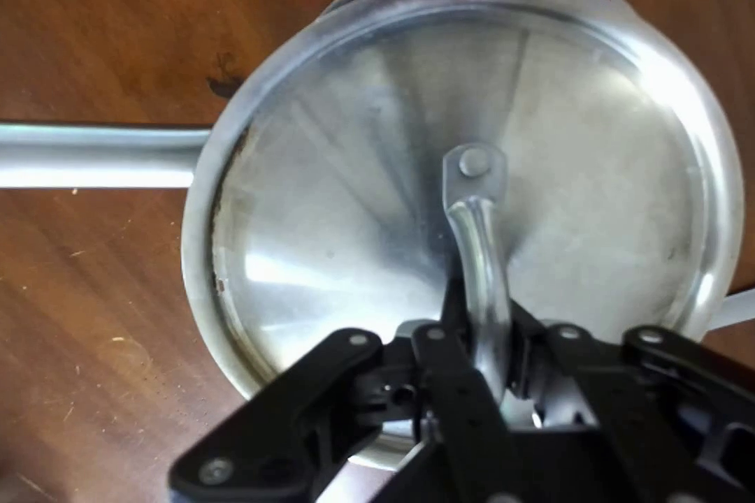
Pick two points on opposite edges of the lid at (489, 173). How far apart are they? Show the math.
Real span ≈ 17.3 cm
Endpoints: (186, 212), (732, 143)
Span in the image = √((732 - 186)² + (212 - 143)²) = 550 px
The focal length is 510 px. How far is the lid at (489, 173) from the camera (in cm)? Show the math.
Distance = focal length · real span / span in the image = 510 · 17.3 / 550 = 16.0 cm
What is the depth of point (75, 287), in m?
0.310
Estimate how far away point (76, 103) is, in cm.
26.1
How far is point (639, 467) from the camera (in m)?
0.076
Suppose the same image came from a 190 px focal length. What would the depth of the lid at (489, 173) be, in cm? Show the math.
Distance = focal length · real span / span in the image = 190 · 17.3 / 550 = 6.0 cm
